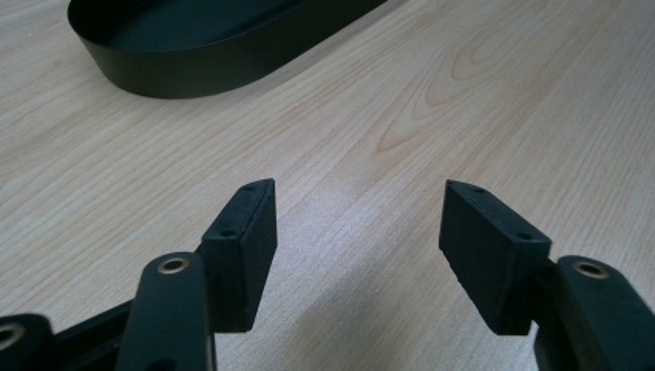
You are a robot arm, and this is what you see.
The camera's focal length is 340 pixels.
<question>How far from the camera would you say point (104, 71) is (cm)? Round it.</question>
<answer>21</answer>
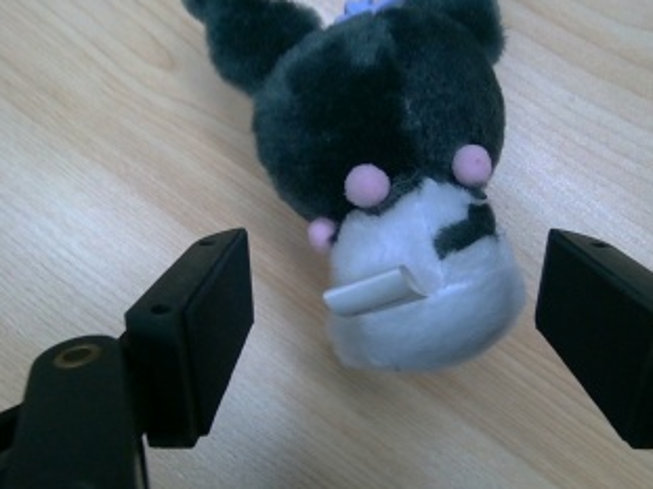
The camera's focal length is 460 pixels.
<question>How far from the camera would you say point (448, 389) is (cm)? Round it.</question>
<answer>15</answer>
